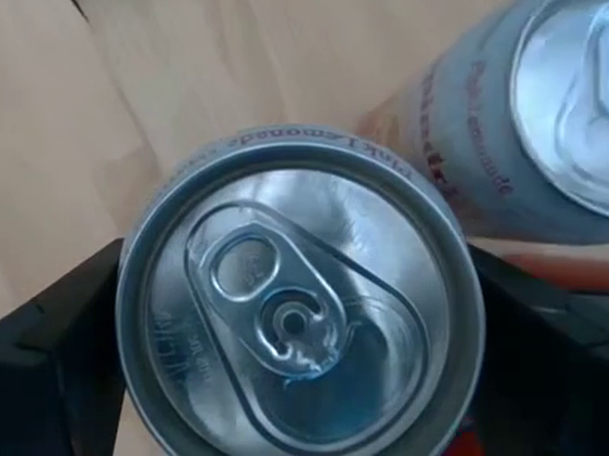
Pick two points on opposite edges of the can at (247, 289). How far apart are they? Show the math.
Actual size ≈ 5.7 cm
Endpoints: (118, 289), (479, 289)
Size in the image = 479 − 118 = 361 px
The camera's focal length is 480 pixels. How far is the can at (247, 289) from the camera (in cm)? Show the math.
Depth = focal length × actual size / size in the image = 480 × 5.7 / 361 = 7.6 cm
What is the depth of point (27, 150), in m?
0.38
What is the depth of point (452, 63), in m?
0.13
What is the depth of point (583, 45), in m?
0.11
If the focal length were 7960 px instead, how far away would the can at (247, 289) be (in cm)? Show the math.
Depth = focal length × actual size / size in the image = 7960 × 5.7 / 361 = 125.7 cm
